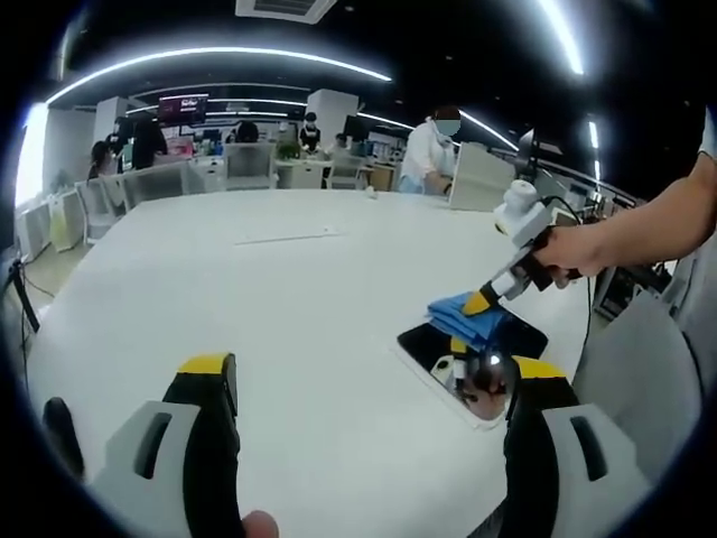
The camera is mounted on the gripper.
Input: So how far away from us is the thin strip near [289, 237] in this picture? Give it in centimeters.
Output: 60.5
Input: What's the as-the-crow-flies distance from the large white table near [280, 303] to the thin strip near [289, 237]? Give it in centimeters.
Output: 29.1
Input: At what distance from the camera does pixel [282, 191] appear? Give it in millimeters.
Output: 1002
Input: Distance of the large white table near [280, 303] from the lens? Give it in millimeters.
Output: 359
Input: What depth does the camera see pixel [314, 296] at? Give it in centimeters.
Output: 39.2
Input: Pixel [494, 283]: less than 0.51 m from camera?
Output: yep
